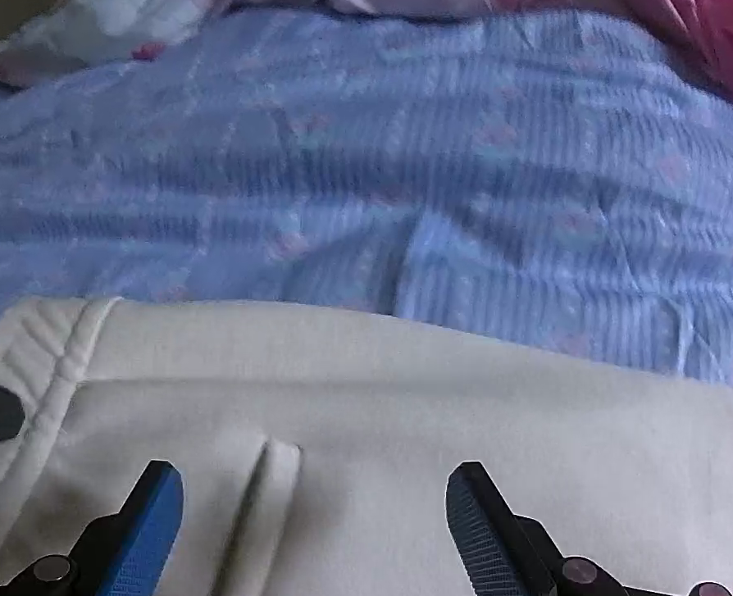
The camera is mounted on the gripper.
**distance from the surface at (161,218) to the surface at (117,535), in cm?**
~23.9 cm

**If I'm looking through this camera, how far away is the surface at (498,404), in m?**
~0.156 m

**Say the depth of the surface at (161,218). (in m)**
~0.281 m

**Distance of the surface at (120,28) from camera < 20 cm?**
no

